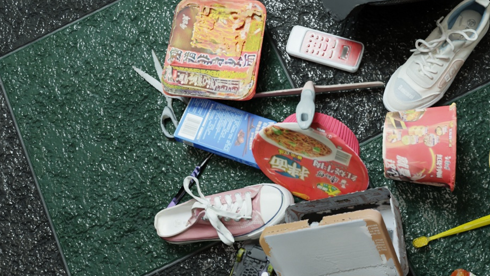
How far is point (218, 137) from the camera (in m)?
0.830
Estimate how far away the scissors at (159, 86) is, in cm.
88.7
